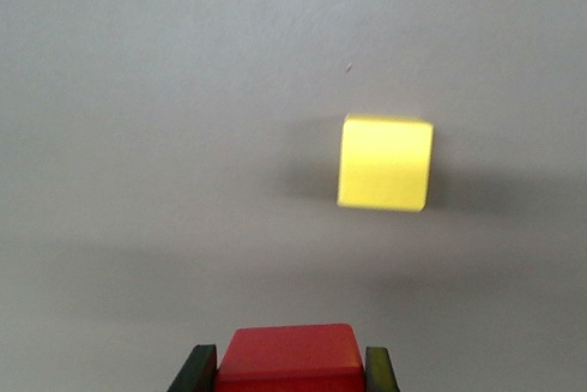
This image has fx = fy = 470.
- What's the 3D distance the small deep red matte cube at pixel 289,387 to the yellow cube at pixel 385,149?
Options: 6.5 cm | 10.0 cm | 15.3 cm | 4.3 cm
- 15.3 cm
- Say the depth of the small deep red matte cube at pixel 289,387.
Options: 14.6 cm | 21.1 cm | 30.6 cm
- 14.6 cm
- Tell me how wide the yellow cube at pixel 385,149 is.
Options: 3.0 cm | 5.0 cm | 8.6 cm | 1.7 cm
- 5.0 cm
